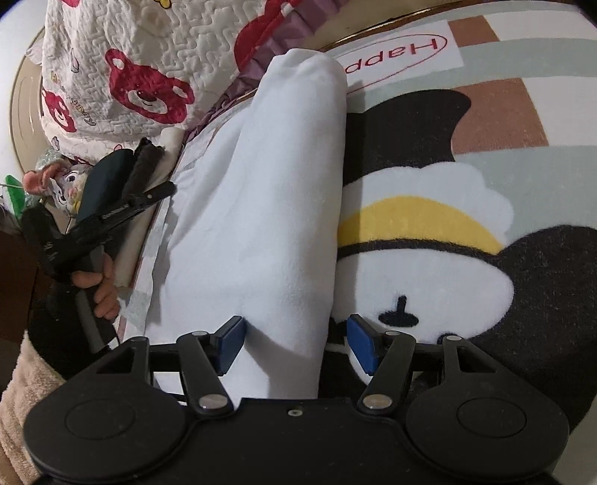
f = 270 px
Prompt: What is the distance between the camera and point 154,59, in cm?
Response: 37.3

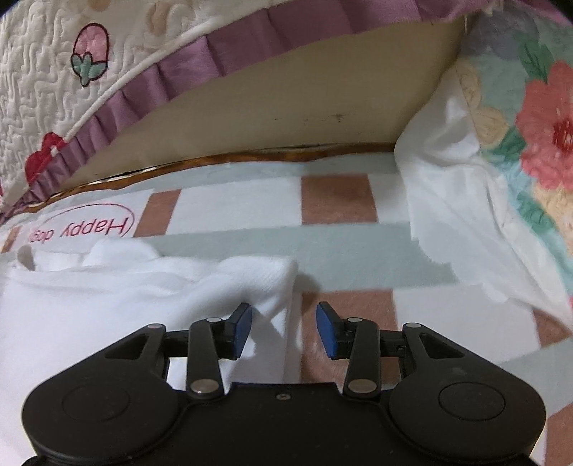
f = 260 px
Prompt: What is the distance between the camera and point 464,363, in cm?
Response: 5.8

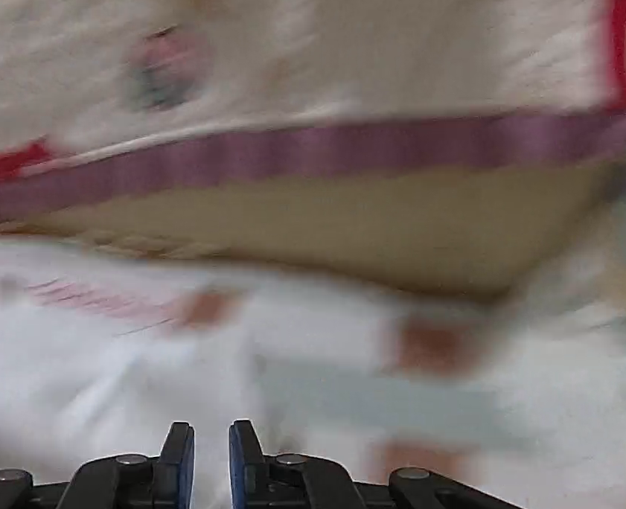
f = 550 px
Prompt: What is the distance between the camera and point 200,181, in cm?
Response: 48.6

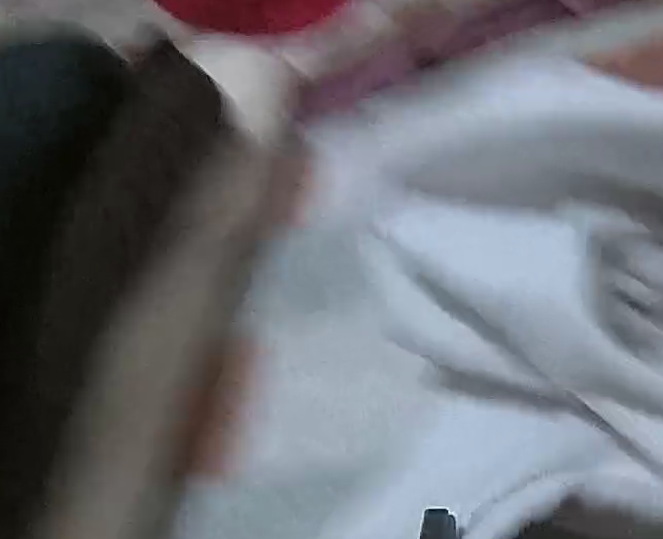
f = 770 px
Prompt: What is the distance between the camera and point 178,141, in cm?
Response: 32.7

